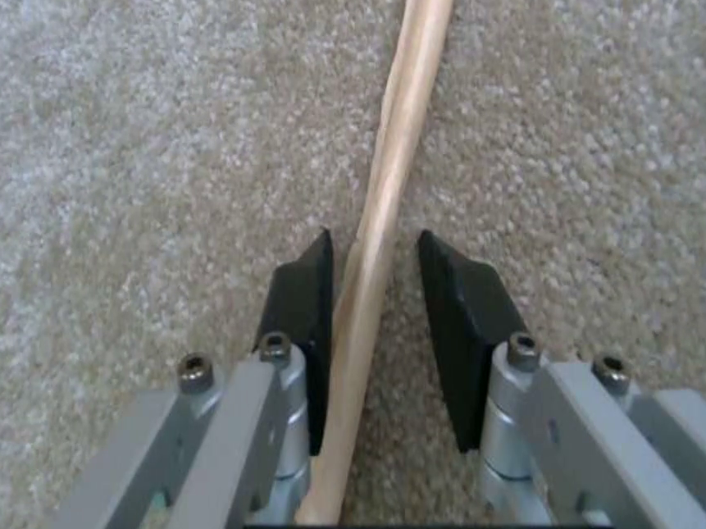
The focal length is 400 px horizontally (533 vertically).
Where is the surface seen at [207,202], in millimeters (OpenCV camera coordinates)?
(-58, -18, 155)

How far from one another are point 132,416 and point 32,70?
7.46 inches

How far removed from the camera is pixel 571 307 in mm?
121

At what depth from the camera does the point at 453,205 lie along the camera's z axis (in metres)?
0.135

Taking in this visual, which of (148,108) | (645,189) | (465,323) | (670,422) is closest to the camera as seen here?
(670,422)

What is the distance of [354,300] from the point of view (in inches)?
5.08

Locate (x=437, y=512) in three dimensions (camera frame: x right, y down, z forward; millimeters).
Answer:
(25, 56, 118)

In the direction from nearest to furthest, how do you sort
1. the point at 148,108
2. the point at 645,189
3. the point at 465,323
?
1. the point at 465,323
2. the point at 645,189
3. the point at 148,108

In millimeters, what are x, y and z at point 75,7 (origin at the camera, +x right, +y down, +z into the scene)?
(-139, -96, 192)

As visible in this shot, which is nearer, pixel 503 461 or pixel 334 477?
pixel 503 461

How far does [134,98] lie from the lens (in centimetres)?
17.3

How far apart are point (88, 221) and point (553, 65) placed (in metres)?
0.187

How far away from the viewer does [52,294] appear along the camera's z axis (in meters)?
0.160

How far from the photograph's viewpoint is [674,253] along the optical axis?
117 millimetres

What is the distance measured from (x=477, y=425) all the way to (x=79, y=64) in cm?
20.9

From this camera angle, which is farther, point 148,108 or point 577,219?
point 148,108

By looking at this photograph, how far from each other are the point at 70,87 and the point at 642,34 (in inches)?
9.28

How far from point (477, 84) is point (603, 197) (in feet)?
0.164

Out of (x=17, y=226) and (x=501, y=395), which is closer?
(x=501, y=395)

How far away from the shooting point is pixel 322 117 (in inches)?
6.00

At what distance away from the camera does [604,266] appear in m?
0.121

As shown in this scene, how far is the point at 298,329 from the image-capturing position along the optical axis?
0.091 m

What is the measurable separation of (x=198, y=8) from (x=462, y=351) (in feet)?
0.533
